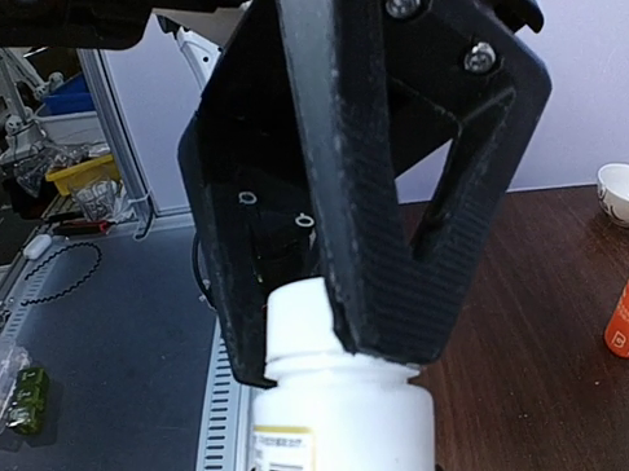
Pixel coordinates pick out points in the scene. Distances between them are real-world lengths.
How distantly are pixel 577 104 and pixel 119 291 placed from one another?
79.0cm

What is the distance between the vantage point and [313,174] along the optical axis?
0.230ft

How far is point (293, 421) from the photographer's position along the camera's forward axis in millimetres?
62

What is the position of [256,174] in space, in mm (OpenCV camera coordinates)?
(-16, -17, 118)

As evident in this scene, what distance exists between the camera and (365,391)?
0.061m

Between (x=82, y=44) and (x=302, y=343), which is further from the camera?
(x=82, y=44)

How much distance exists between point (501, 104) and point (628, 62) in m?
0.747

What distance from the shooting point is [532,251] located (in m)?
0.549

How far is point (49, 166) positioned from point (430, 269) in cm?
97.7

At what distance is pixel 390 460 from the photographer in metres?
0.058

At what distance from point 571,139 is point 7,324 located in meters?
0.993

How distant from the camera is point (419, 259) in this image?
0.241ft

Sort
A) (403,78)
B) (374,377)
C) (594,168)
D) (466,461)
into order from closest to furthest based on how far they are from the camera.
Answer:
1. (374,377)
2. (403,78)
3. (466,461)
4. (594,168)

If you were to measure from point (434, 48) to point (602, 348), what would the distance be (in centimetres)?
47.0

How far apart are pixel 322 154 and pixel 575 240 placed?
2.005 feet

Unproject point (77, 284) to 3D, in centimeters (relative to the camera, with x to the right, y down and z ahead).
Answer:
(-37.6, 7.3, 62.3)

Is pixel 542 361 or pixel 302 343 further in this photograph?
pixel 542 361

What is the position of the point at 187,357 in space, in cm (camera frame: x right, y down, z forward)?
(-15.1, 14.2, 48.8)

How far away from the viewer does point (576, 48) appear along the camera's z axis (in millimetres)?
573

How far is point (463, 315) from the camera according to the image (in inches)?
19.05

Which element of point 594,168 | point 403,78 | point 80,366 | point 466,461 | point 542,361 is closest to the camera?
point 403,78

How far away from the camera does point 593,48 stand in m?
0.570

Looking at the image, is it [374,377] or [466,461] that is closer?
[374,377]
